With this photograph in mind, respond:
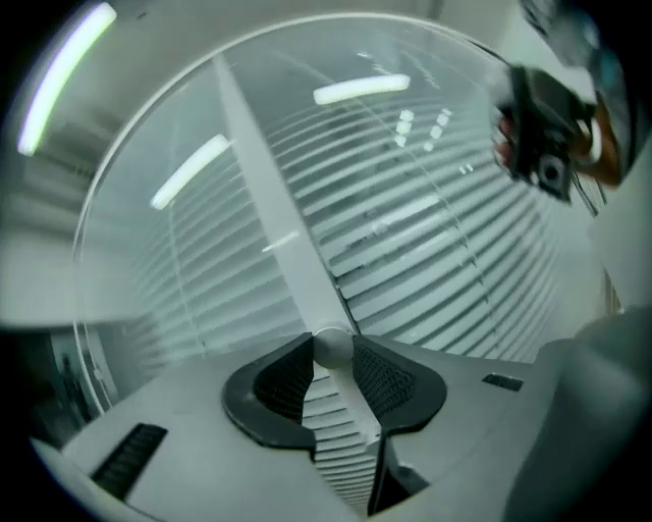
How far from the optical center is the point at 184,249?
17.6 centimetres
